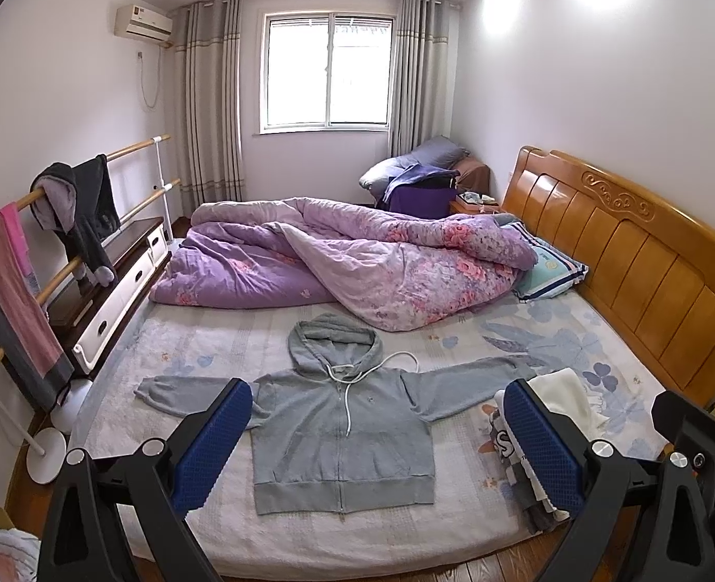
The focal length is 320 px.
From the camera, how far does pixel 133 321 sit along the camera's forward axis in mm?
1061

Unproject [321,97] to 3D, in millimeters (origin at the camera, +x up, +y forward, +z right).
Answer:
(2177, 3065, -439)

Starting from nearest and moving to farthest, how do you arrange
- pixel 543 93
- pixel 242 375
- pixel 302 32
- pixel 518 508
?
pixel 518 508 < pixel 242 375 < pixel 543 93 < pixel 302 32

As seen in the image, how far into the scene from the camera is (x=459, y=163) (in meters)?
2.647

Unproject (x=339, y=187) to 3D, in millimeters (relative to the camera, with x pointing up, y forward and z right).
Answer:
(1196, 3528, -217)

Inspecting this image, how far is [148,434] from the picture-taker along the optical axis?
67.8 centimetres

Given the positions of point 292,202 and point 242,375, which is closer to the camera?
point 242,375

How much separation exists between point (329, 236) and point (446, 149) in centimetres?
188.2

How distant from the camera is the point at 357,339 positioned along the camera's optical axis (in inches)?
41.07

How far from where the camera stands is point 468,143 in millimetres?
2827

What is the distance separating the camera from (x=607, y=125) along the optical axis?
1059mm

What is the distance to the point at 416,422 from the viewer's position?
77.3 cm

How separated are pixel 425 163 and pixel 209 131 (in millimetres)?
2396

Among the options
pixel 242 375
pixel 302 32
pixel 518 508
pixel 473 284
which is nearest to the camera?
pixel 518 508

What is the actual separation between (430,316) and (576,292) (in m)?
0.842

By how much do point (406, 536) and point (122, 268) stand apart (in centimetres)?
223.8

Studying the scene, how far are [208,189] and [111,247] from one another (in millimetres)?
1663

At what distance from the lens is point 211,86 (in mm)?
2615

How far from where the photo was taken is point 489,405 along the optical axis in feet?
2.660

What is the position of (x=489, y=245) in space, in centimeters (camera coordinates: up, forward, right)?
(18.2, 116.6, 52.1)

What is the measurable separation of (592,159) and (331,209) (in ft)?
4.849

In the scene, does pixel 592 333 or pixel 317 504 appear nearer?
pixel 317 504

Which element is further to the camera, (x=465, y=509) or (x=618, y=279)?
(x=618, y=279)
